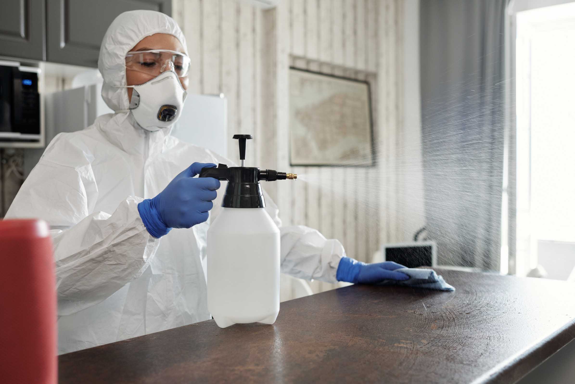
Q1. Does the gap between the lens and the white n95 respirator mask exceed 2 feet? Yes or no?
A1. yes

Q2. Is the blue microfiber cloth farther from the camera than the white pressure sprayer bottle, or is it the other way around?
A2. the blue microfiber cloth

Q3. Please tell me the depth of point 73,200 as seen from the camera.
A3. about 4.1 feet

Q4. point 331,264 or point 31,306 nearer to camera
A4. point 31,306

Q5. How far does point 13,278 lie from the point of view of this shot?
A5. about 2.4 feet

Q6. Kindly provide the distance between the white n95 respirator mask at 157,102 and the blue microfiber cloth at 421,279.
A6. about 2.1 feet

